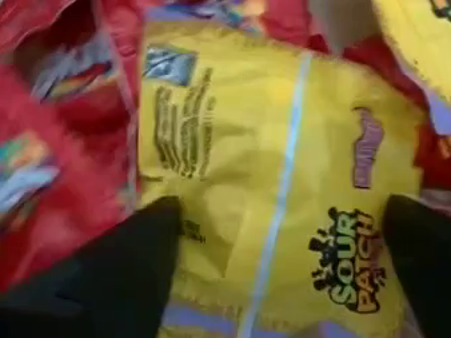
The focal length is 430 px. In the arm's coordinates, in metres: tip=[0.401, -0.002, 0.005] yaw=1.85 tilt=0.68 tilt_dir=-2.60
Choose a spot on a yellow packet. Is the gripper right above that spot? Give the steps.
Yellow packet: at (276, 194)
Where the gripper would land: (287, 208)
Gap right in the image ≈ 0.000 m
Gap up in the image ≈ 0.000 m
Image right, in the arm's axes = (cos(yaw), sin(yaw)) = (cos(1.85), sin(1.85)) = (-0.276, 0.961)
Image up, in the arm's axes = (-sin(yaw), cos(yaw)) = (-0.961, -0.276)
Move = gap right × image right + gap up × image up = 0.000 × (-0.276, 0.961) + 0.000 × (-0.961, -0.276) = (0.000, 0.000) m
New position = tip + move = (0.401, -0.002) + (0.000, 0.000) = (0.401, -0.002) m
Distance to move = √(0.000² + 0.000²) = 0.000 m
Lined up (within 0.02 m)? 0.000 < 0.02, so yes
